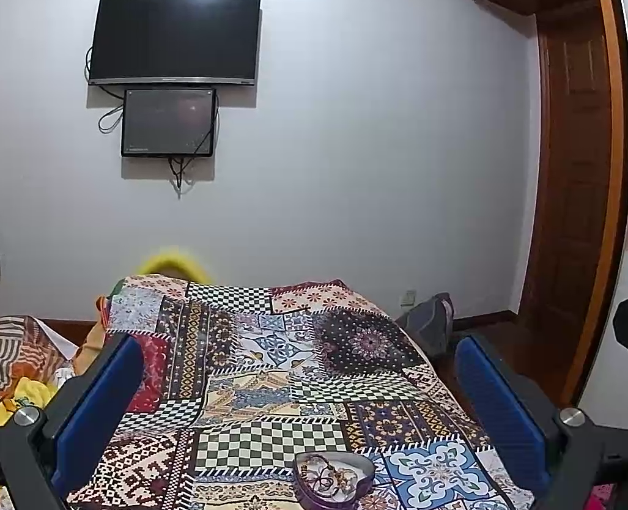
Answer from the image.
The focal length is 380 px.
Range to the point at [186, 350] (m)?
0.779 m
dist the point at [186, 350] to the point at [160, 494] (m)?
0.444 m
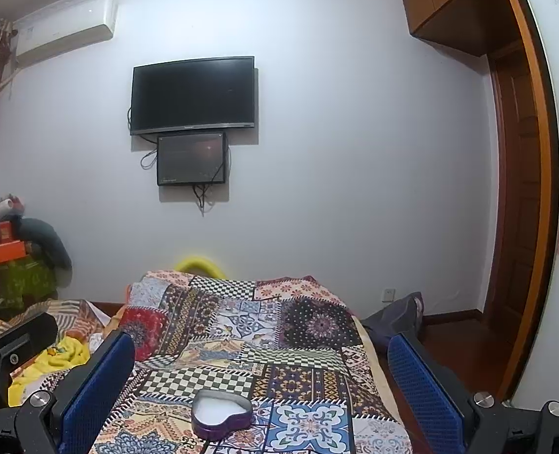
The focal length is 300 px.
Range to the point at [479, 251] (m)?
1.896 m
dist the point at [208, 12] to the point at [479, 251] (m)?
2.478 m
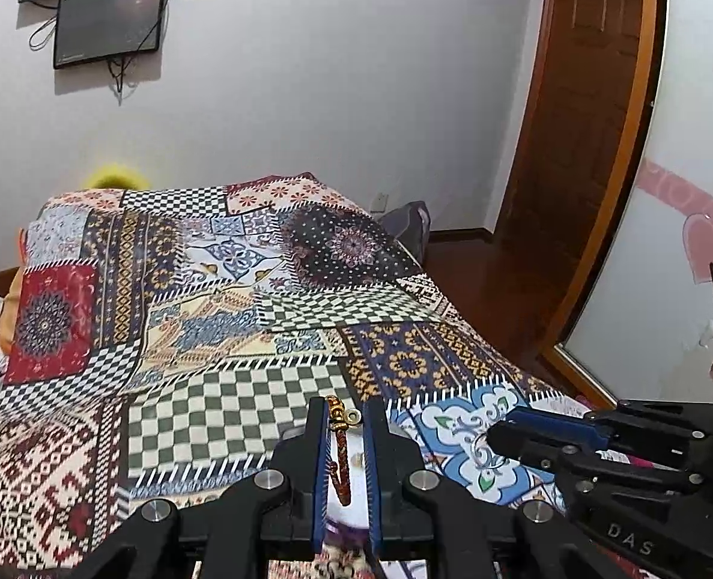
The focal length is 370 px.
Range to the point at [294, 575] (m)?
0.176 m
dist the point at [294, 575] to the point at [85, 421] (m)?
0.221 m
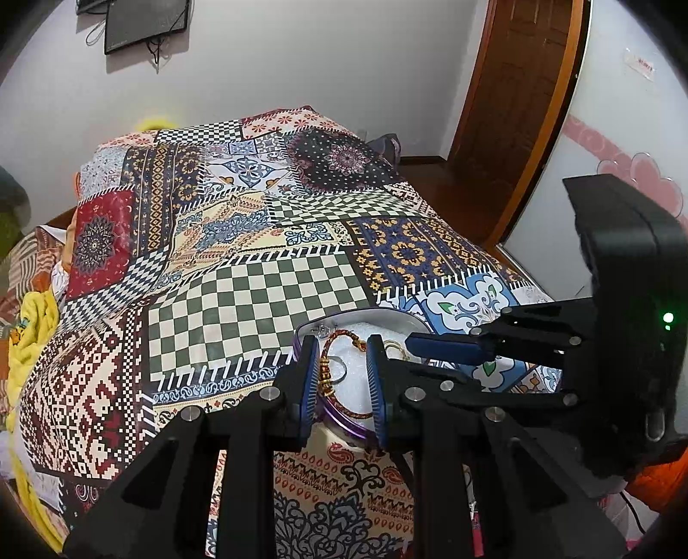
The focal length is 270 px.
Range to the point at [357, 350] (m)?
0.180 m
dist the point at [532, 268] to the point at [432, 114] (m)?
1.366 m
